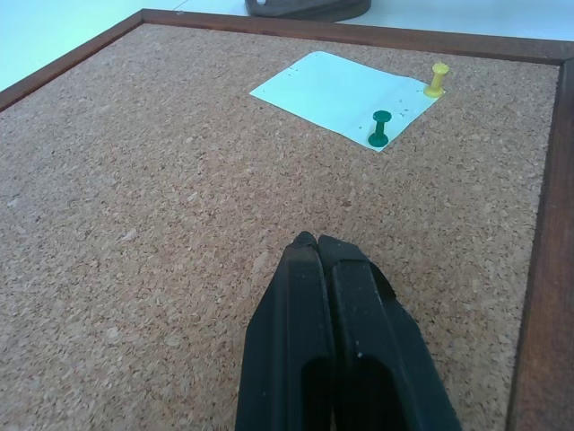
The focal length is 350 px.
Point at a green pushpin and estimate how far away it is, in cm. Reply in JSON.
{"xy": [380, 129], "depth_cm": 13.0}
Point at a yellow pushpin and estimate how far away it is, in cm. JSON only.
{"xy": [437, 79], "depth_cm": 14.3}
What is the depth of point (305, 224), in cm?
11.4
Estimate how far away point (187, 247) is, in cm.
11.3
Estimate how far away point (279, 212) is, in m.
0.118
